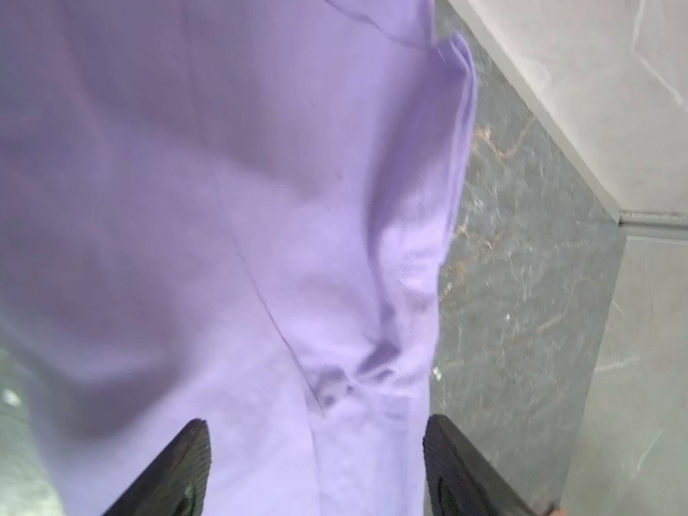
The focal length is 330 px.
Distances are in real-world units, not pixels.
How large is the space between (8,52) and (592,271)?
584 mm

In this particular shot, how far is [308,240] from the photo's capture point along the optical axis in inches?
5.80

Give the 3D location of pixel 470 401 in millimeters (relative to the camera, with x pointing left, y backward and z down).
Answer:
(-107, -295, 116)

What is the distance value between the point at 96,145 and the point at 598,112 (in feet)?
1.325

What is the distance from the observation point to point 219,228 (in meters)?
0.125

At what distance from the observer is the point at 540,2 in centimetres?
22.6

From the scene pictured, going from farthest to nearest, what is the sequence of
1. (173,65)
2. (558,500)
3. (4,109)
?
(558,500)
(173,65)
(4,109)

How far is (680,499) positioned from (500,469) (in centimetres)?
37.5

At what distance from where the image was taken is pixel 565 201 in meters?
0.364

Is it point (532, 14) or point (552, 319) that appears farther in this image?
point (552, 319)

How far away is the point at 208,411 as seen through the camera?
136 mm

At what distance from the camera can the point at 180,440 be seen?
7.8 cm

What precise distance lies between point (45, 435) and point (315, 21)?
6.78 inches

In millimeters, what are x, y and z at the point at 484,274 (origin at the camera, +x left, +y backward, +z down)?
(-111, -275, 12)

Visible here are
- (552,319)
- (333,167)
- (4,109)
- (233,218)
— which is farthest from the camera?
(552,319)

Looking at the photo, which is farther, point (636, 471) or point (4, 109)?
point (636, 471)

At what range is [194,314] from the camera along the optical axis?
125 mm

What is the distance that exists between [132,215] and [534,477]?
547 millimetres

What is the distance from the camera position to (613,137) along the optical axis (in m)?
0.363

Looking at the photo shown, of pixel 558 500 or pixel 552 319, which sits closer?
pixel 552 319

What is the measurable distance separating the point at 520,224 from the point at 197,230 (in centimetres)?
27.9

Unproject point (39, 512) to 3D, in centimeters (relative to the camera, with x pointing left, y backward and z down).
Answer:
(10.1, -10.1, 7.9)

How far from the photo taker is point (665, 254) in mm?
563
